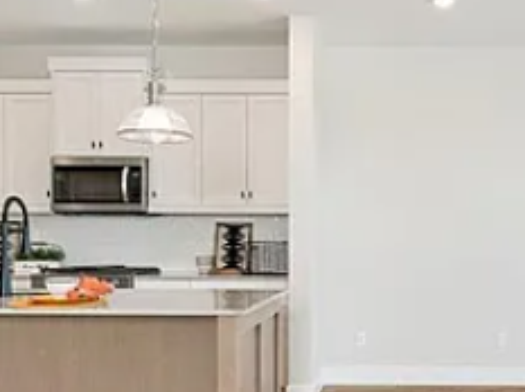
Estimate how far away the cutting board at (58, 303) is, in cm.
348.9
